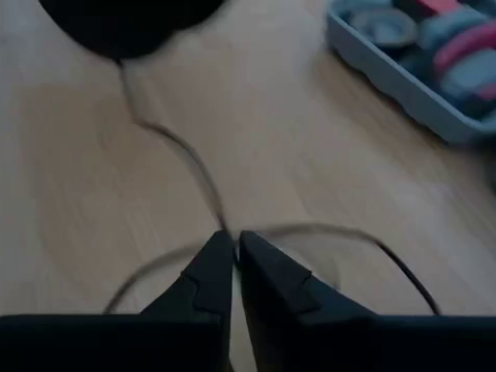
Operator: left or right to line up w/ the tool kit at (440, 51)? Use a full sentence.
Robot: Aligning the TCP with the tool kit at (440, 51) requires a shift to the right.
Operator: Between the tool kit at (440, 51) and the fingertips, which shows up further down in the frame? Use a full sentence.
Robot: In the frame, the fingertips appear further down.
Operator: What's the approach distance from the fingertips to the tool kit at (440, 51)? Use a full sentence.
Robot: The remaining forward travel before the fingers are even with the tool kit at (440, 51) is 11.5 cm.
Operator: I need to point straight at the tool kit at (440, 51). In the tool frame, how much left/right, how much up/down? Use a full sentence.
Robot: The sideways and vertical offset from the gripper's axis to the tool kit at (440, 51) is 12.8 cm to the right and 6.2 cm up.
